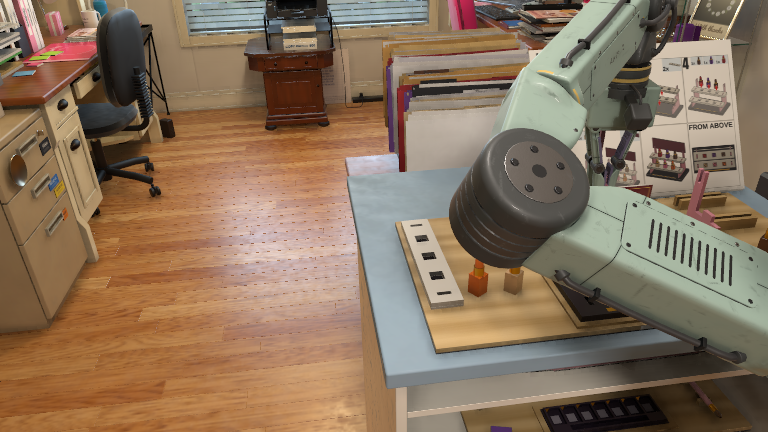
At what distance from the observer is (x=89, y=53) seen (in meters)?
2.707

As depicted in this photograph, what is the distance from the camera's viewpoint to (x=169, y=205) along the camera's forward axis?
9.803 feet

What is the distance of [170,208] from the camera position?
295.8 centimetres

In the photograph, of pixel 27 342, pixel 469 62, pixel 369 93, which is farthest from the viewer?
pixel 369 93

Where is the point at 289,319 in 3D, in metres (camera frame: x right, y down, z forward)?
(-0.359, 0.393, 2.148)

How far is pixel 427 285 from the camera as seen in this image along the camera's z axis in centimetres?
83.8

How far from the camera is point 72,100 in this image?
8.090ft

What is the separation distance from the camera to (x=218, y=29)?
4.202 metres

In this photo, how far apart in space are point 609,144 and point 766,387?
515 mm

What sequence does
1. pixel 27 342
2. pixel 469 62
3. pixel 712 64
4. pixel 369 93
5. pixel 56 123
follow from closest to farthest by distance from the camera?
pixel 712 64
pixel 469 62
pixel 27 342
pixel 56 123
pixel 369 93

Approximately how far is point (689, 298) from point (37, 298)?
2.226m

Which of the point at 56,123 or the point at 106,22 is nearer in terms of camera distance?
the point at 56,123

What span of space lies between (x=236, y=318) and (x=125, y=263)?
2.312ft

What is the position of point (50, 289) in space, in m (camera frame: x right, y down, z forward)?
(-1.253, 0.276, 2.122)

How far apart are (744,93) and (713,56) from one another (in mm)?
1628

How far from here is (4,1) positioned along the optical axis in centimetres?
255.7

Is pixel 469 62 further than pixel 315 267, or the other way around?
pixel 315 267

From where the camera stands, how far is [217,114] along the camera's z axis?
4273 millimetres

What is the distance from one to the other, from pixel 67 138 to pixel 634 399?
2.328m

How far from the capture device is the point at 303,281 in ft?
7.750

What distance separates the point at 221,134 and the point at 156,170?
63.4 cm

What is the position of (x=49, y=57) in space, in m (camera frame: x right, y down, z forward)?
(-1.569, -0.744, 2.651)

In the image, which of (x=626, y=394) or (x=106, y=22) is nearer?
(x=626, y=394)
